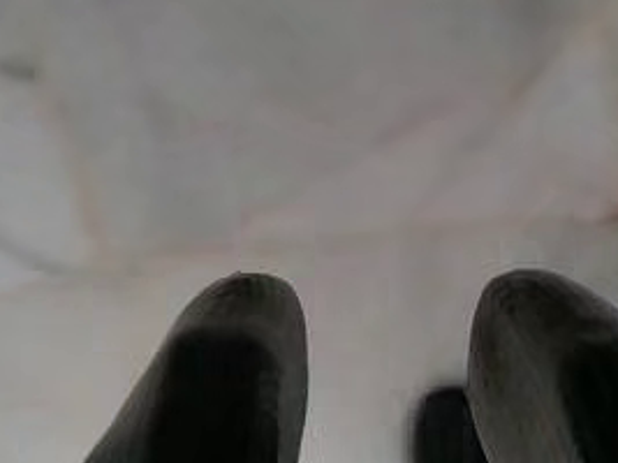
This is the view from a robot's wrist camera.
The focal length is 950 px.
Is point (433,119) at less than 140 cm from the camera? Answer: Yes.
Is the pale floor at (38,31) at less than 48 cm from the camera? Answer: No.
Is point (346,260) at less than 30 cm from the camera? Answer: No.
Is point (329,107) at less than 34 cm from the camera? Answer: No.
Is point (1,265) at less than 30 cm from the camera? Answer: No.
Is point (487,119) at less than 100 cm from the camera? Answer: Yes.
